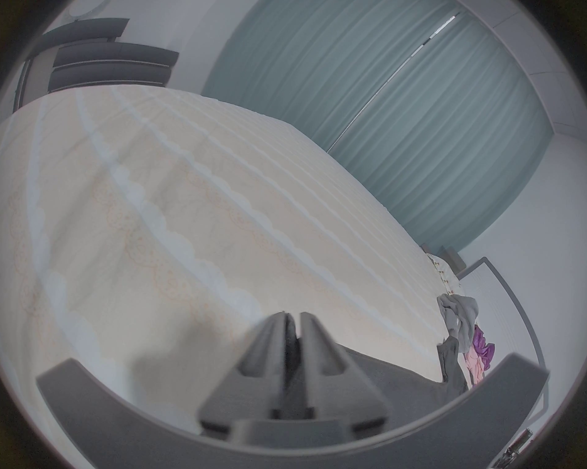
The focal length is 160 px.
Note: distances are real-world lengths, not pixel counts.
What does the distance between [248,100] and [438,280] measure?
2113mm

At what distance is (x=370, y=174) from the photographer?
4.086ft

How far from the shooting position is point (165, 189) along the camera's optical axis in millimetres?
106

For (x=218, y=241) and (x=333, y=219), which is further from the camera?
(x=333, y=219)

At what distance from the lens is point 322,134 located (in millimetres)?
1216

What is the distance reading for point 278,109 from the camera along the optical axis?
121.8cm

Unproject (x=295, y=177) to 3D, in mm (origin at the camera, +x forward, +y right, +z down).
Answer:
(286, 4, -105)

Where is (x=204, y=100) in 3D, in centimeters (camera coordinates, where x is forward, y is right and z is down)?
(33.4, -25.5, -38.2)

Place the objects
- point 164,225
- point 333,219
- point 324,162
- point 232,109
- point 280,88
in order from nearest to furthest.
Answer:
point 164,225
point 333,219
point 232,109
point 324,162
point 280,88

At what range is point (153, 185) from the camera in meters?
0.100

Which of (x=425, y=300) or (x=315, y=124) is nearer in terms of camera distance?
(x=425, y=300)

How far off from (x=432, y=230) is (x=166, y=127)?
190.3cm

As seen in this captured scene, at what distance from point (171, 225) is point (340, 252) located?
7.44 inches

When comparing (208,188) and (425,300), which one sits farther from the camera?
(425,300)

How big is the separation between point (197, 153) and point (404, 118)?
4.971 feet

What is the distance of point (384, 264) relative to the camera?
0.936ft

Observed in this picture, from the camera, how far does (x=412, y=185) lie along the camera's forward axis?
45.76 inches

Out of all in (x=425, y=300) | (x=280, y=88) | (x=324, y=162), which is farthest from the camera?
(x=280, y=88)

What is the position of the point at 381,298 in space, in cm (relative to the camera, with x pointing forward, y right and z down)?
(19.9, 12.4, 9.0)

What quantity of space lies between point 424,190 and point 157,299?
1685 millimetres

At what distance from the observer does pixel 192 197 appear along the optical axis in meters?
0.119

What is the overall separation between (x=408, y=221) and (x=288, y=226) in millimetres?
1582

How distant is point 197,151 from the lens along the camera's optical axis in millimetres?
163
